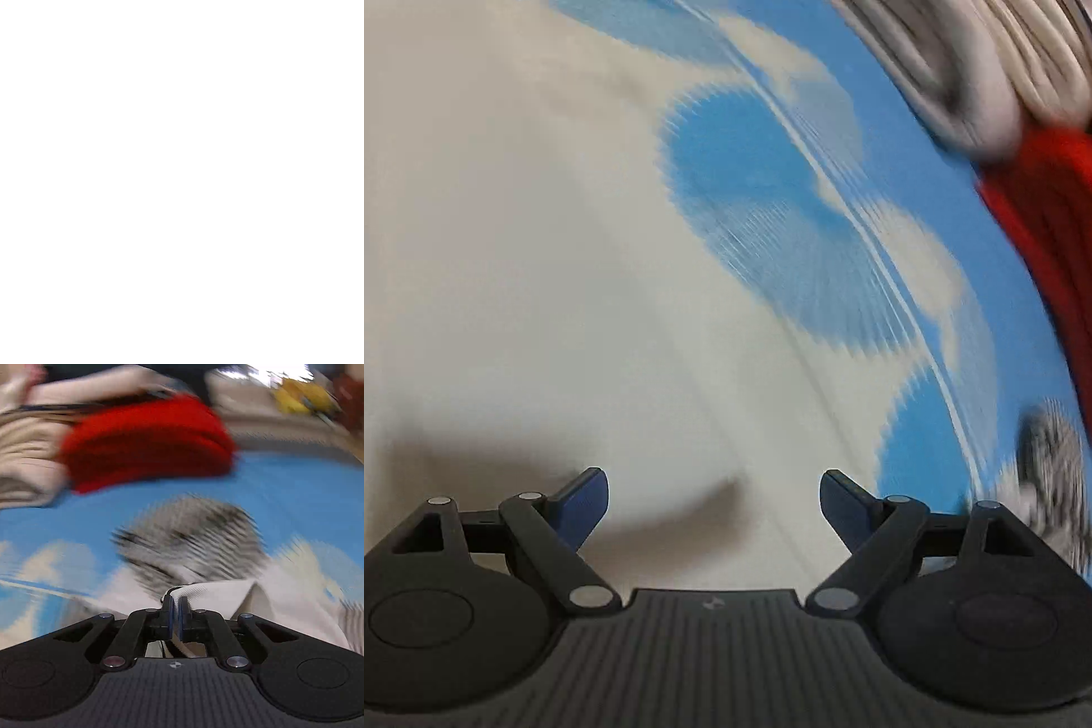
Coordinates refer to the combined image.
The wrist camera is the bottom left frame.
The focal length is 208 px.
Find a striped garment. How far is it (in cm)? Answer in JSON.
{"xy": [193, 543], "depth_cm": 42.8}
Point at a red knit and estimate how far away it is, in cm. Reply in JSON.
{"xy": [147, 445], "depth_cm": 54.1}
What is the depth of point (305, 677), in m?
0.043
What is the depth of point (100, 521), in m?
0.544
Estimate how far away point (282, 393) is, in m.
0.823
